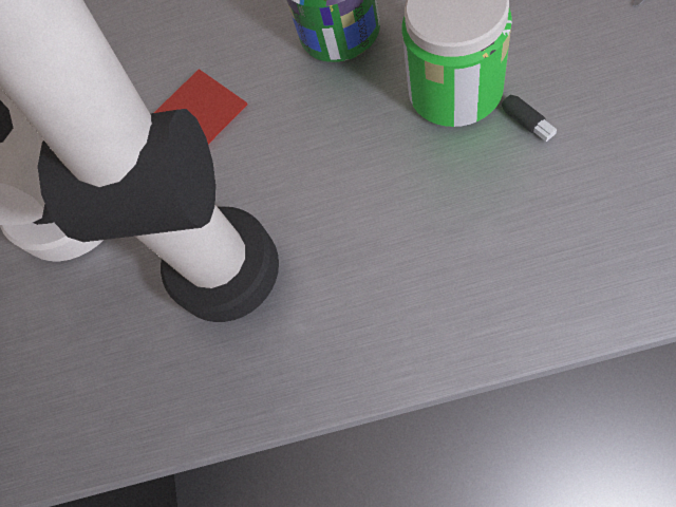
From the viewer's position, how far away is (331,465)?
117.3 centimetres

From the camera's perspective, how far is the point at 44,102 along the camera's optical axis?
28.7 centimetres

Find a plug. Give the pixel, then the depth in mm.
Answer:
(528,117), 516 mm

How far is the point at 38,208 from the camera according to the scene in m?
0.48

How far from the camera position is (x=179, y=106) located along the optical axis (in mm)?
604

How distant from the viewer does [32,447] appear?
497 mm

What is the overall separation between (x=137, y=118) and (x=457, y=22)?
0.846ft

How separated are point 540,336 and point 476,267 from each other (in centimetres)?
7.4

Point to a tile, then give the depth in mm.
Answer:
[206, 102], 599 mm

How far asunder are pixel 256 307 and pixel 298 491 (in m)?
0.79

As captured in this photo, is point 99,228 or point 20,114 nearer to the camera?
point 99,228

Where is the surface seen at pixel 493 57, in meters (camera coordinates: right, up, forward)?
(0.122, 0.154, 0.464)

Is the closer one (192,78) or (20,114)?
(20,114)

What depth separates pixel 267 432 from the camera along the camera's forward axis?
0.47m

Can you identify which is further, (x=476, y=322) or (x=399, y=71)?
(x=399, y=71)

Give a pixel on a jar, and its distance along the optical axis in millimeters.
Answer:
(455, 57), 457 millimeters

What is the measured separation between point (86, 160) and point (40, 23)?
0.08 meters

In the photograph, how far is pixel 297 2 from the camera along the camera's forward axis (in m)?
0.53

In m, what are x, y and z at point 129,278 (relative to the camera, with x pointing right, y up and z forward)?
(-0.192, -0.023, 0.542)

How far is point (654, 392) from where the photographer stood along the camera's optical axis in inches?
44.03
